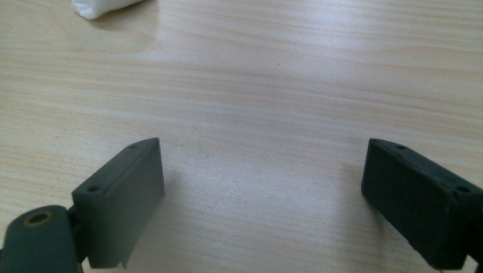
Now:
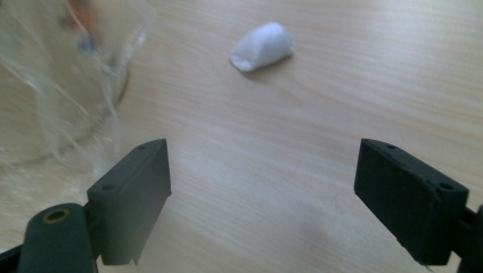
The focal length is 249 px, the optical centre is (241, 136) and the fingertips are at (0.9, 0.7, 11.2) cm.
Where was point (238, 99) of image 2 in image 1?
[83, 52]
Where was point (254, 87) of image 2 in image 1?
[105, 35]
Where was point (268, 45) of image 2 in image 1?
out of view
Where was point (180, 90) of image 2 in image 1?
[6, 52]
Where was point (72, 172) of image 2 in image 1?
out of view
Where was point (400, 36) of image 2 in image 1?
out of view
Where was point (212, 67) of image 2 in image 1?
[53, 21]
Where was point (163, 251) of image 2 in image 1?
out of view
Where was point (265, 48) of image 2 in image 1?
out of view
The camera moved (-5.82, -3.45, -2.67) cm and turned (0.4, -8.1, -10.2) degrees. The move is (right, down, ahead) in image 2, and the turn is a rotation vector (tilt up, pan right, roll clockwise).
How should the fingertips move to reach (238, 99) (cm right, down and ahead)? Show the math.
Same point in image 1: (83, 52)
Lens distortion: small
With the camera's turn undone = (83, 52) rotated by (-0.4, 8.1, 10.2) degrees = (144, 38)
Shift in x = 144 - 238 = -94 px
Pixels from centre = 144 - 241 = -97 px
Depth = (focal length * move right - pixels from centre * move ahead) / shift = (249 * (-5.82) - (-97) * (-2.67)) / (-94) = (-1449.18 - 258.99) / (-94) = -1708.17 / (-94) = 18.2 cm
Right of the camera = (x - centre x) * depth / focal length = (238 - 241) * 18.2 / 249 = -0.2 cm
Down from the camera = (y - centre y) * depth / focal length = (99 - 136) * 18.2 / 249 = -2.7 cm
From the fingertips = (right, down, depth) - fingertips = (-0.2, -2.7, 18.2) - (0.9, 0.7, 11.2) = (-1.1, -3.4, 7.0) cm
Between the fingers? no
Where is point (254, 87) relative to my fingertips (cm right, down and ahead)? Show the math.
Same point in image 1: (105, 35)
Lens distortion: small
With the camera's turn undone = (105, 35) rotated by (-0.4, 8.1, 10.2) degrees = (166, 25)
Shift in x = 166 - 254 = -88 px
Pixels from centre = 166 - 241 = -75 px
Depth = (focal length * move right - pixels from centre * move ahead) / shift = (249 * (-5.82) - (-75) * (-2.67)) / (-88) = (-1449.18 - 200.25) / (-88) = -1649.43 / (-88) = 18.7 cm
Right of the camera = (x - centre x) * depth / focal length = (254 - 241) * 18.7 / 249 = 1.0 cm
Down from the camera = (y - centre y) * depth / focal length = (87 - 136) * 18.7 / 249 = -3.7 cm
From the fingertips = (right, down, depth) - fingertips = (1.0, -3.7, 18.7) - (0.9, 0.7, 11.2) = (0.1, -4.4, 7.5) cm
Between the fingers? no
